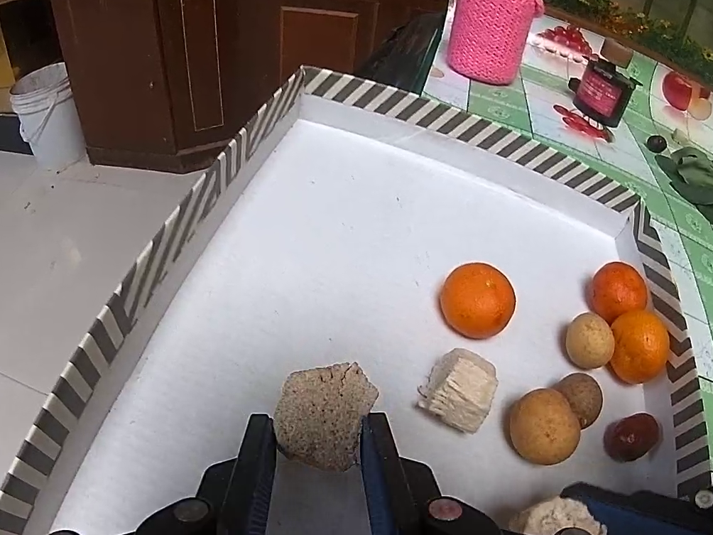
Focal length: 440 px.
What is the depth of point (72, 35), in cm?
103.5
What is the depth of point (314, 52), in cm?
114.4
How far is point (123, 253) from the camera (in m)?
1.214
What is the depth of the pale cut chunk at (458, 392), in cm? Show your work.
Actual span ≈ 2.5 cm
Endpoints: (441, 421), (481, 356)
Span in the image = √((481 − 441)² + (421 − 356)²) = 76 px
Depth = focal length × actual span ÷ span in the image = 440 × 2.5 ÷ 76 = 14.5 cm
